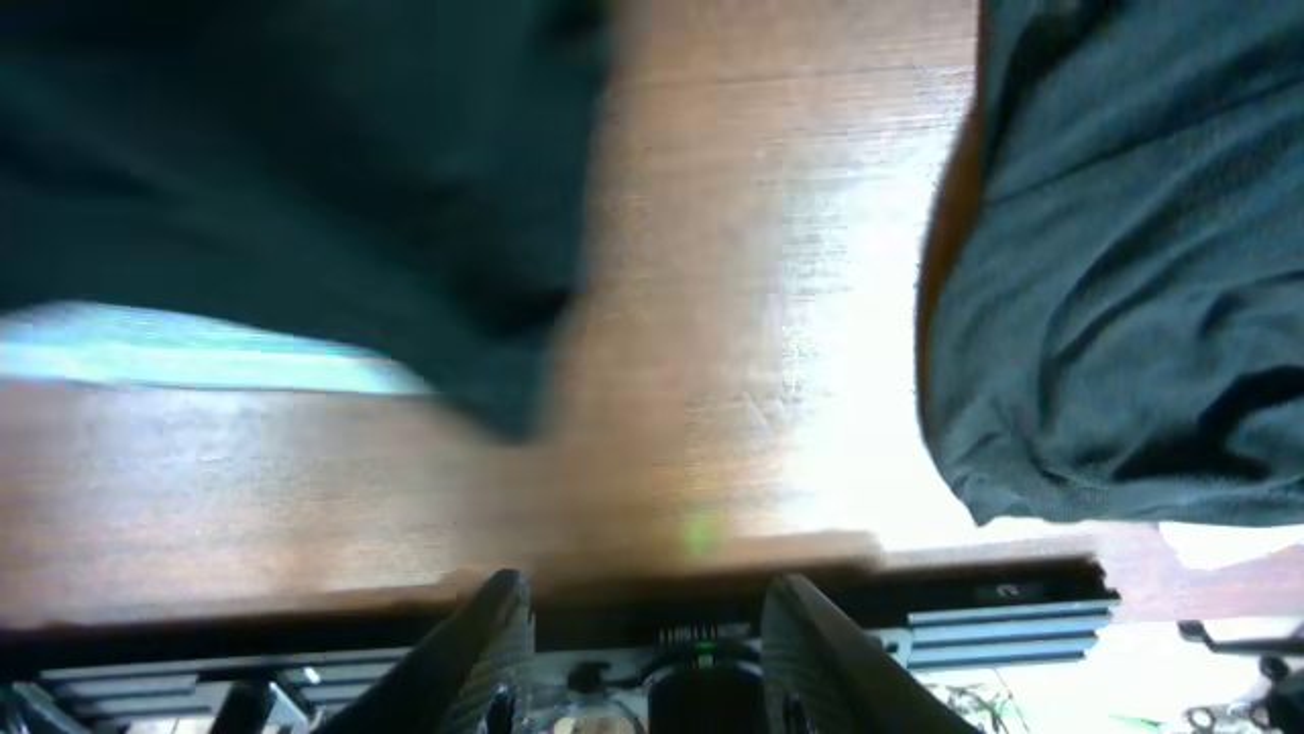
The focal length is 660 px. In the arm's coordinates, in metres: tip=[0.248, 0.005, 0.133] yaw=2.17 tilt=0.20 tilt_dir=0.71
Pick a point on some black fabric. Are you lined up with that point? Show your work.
Black fabric: pixel (1115, 406)
Going straight down, the gripper lands at: (638, 209)
Gap right in the image ≈ 0.172 m
Gap up in the image ≈ -0.068 m
Image right, in the arm's axes = (cos(yaw), sin(yaw)) = (cos(2.17), sin(2.17)) = (-0.564, 0.826)
Image up, in the arm's axes = (-sin(yaw), cos(yaw)) = (-0.826, -0.564)
Move = gap right × image right + gap up × image up = 0.172 × (-0.564, 0.826) + (-0.068) × (-0.826, -0.564) = (-0.041, 0.180) m
Target = tip + move = (0.248, 0.005) + (-0.041, 0.180) = (0.207, 0.185) m
Length of the move = √((-0.041)² + 0.180²) = 0.185 m
Lined up (within 0.02 m)? 0.185 ≥ 0.02, so no
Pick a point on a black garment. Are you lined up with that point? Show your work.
Black garment: pixel (292, 164)
Going straight down, the gripper lands at: (638, 209)
Gap right in the image ≈ -0.104 m
Gap up in the image ≈ 0.018 m
Image right, in the arm's axes = (cos(yaw), sin(yaw)) = (cos(2.17), sin(2.17)) = (-0.564, 0.826)
Image up, in the arm's axes = (-sin(yaw), cos(yaw)) = (-0.826, -0.564)
Move = gap right × image right + gap up × image up = -0.104 × (-0.564, 0.826) + 0.018 × (-0.826, -0.564) = (0.044, -0.096) m
Target = tip + move = (0.248, 0.005) + (0.044, -0.096) = (0.292, -0.091) m
Length of the move = √(0.044² + (-0.096)²) = 0.106 m
Lined up (within 0.02 m)? 0.106 ≥ 0.02, so no
